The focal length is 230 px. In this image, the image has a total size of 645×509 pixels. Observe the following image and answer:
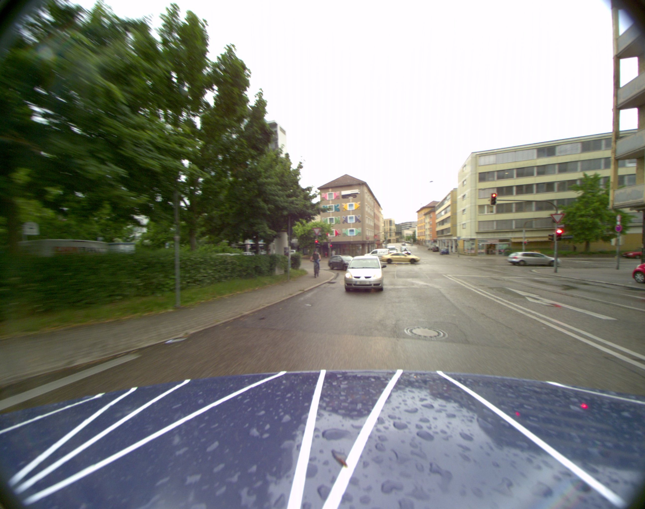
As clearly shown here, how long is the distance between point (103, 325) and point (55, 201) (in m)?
4.69

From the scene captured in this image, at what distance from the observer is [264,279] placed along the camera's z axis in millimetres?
12198

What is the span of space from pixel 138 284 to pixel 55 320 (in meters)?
1.87

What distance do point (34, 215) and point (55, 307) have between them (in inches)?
113

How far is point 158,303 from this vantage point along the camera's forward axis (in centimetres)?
686

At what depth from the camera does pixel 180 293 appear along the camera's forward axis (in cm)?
838

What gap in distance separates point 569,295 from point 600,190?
3946 cm

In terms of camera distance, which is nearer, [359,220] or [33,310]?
[33,310]

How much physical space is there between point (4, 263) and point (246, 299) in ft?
18.1

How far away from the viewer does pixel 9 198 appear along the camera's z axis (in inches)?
146

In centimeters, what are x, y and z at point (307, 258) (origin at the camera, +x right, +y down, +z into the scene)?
(-322, 35, 4442)

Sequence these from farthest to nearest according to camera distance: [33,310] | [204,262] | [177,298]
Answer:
[204,262]
[177,298]
[33,310]

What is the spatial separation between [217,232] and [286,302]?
671 cm

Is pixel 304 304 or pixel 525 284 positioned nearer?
pixel 304 304

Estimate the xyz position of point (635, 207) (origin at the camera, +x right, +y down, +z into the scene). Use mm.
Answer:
(17783, -2806, 12902)

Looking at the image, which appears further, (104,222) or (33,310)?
(104,222)

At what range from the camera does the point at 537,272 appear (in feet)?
58.9

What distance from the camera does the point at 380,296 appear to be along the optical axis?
908 cm

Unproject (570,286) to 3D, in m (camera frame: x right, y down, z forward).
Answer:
(12.09, 1.44, 11.08)

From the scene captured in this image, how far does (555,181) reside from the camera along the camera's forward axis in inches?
1507

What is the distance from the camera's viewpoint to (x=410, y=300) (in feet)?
27.2

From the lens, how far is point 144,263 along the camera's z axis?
689cm

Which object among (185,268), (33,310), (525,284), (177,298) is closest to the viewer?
(33,310)
